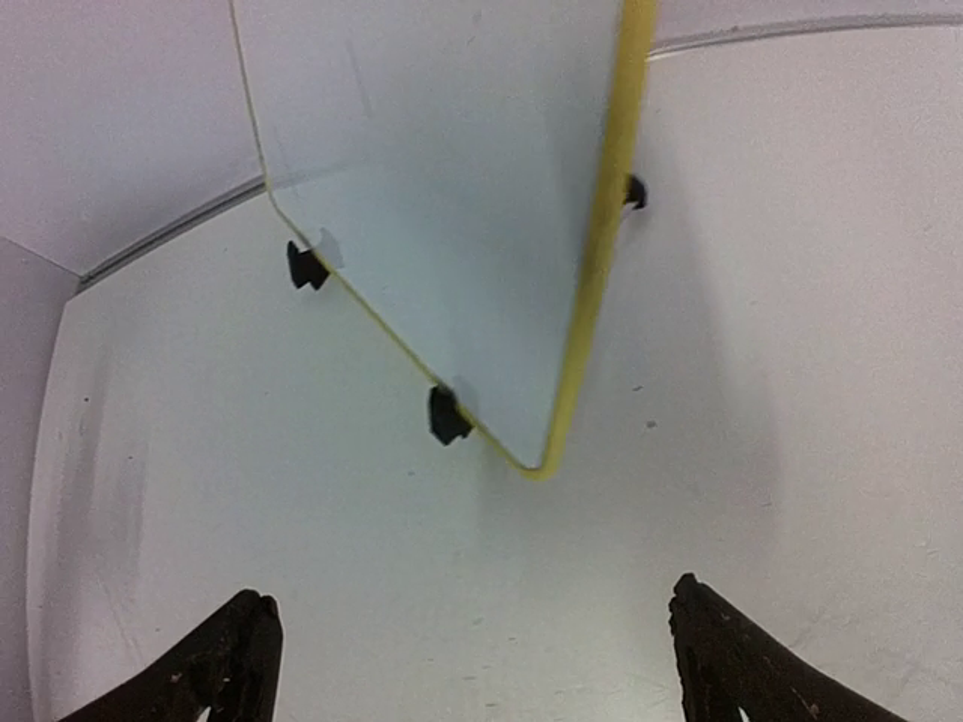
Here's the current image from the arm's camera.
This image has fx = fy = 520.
Question for the scene: gripper goes 5.8 cm ahead in its facing direction — is the whiteboard at (446, 142) still beyond it?
(A) No
(B) Yes
-> (B) Yes
Left or right: where is the yellow strip at (637, 29) relative to the jaws?
(A) left
(B) right
-> (B) right
The whiteboard at (446, 142) is the target. How far do I shift sideways and vertically to align?
(A) left by 1 cm / down by 8 cm
(B) left by 1 cm / up by 8 cm
-> (B) left by 1 cm / up by 8 cm
How much further along its pointing direction must the tool tip go to reach the level of the yellow strip at (637, 29)?
(A) 4 cm
(B) 2 cm
-> (A) 4 cm
Based on the wrist camera, what up or down move of the end effector aligns it with the yellow strip at (637, 29)?
(A) up by 11 cm
(B) down by 11 cm
-> (A) up by 11 cm
